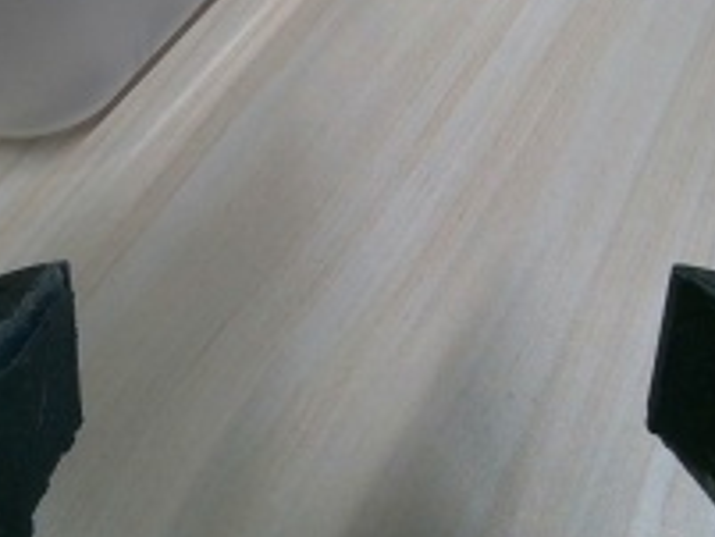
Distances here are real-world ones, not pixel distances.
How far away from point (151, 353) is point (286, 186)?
0.05 metres

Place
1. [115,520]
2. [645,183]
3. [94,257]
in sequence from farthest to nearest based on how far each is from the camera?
[645,183] > [94,257] > [115,520]

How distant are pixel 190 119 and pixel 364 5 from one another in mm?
55

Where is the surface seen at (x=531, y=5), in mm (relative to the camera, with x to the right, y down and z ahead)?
(43, -66, 196)

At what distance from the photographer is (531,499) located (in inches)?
5.42

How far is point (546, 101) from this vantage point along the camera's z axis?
0.595 feet

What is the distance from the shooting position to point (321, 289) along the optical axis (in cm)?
15.2

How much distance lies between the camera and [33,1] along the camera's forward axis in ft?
0.39

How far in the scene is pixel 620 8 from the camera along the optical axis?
0.20m

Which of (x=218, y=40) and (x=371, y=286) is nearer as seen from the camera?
(x=371, y=286)

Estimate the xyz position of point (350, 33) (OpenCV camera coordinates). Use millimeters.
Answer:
(-2, -56, 185)

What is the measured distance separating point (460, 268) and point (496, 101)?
45 mm

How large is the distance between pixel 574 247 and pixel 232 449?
81 mm

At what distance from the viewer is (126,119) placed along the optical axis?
6.52 inches

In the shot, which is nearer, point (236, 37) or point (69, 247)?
point (69, 247)

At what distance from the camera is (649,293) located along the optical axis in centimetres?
16.0

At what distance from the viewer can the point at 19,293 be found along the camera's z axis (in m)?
0.08

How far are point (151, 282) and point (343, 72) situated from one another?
6.8cm

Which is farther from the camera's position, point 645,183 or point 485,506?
point 645,183

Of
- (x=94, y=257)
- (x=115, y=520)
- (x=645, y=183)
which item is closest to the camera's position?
(x=115, y=520)

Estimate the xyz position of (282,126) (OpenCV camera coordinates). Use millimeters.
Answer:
(-17, -31, 170)

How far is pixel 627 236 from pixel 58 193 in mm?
119

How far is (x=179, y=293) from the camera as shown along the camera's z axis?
14.8 cm
